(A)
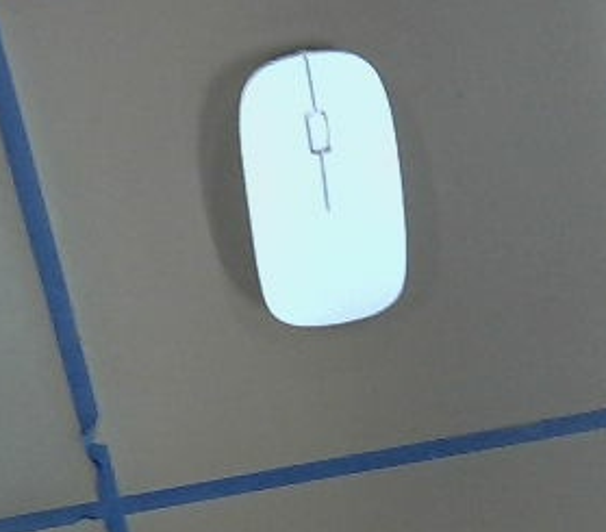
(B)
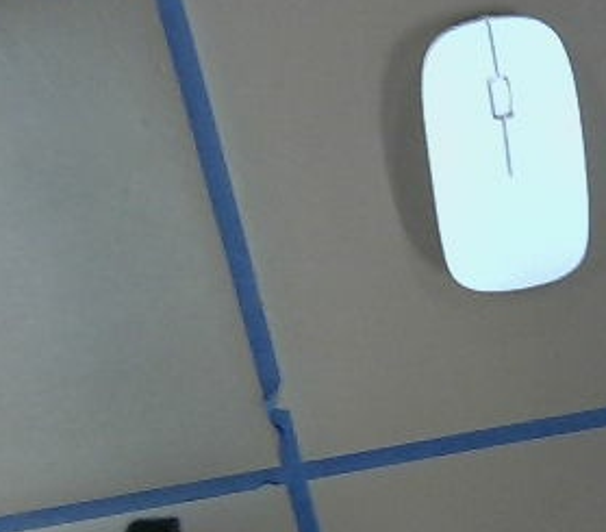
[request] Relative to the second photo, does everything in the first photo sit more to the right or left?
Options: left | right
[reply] left
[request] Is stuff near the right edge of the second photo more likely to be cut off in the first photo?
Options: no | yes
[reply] no
